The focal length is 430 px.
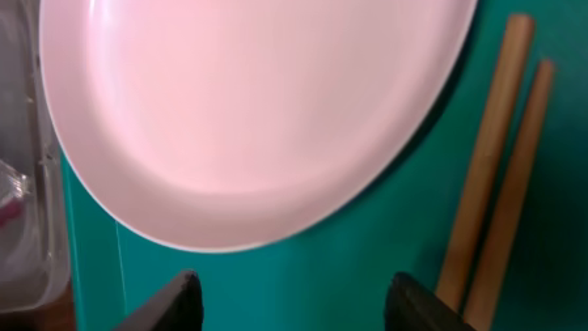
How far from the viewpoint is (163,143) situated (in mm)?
177

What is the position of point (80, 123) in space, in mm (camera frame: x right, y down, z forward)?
(-95, -19, 186)

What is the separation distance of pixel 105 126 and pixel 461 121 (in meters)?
0.148

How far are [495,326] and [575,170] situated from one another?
4.8 cm

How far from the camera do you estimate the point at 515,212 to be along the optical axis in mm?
117

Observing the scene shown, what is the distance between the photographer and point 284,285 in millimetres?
154

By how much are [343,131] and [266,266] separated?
0.058 metres

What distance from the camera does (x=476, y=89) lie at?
0.122 meters

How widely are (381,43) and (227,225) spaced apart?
3.10 inches

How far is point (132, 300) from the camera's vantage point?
192 millimetres

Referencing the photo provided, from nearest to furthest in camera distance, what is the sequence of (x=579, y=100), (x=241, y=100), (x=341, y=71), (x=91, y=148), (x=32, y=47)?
1. (x=579, y=100)
2. (x=341, y=71)
3. (x=241, y=100)
4. (x=91, y=148)
5. (x=32, y=47)

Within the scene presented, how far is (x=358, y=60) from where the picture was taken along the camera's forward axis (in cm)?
13.5

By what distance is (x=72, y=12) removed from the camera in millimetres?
192

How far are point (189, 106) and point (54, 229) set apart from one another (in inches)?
4.07

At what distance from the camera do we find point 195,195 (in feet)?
0.536

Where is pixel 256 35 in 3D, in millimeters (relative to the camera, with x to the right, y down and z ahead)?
(-14, -48, 155)

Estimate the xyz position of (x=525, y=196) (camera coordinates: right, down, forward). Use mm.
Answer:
(63, 9, 117)

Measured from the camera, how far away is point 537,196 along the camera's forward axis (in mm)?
115

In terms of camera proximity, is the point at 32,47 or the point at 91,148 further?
the point at 32,47

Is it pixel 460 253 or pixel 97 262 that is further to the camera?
pixel 97 262

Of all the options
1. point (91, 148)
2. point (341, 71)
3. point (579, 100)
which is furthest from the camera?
point (91, 148)
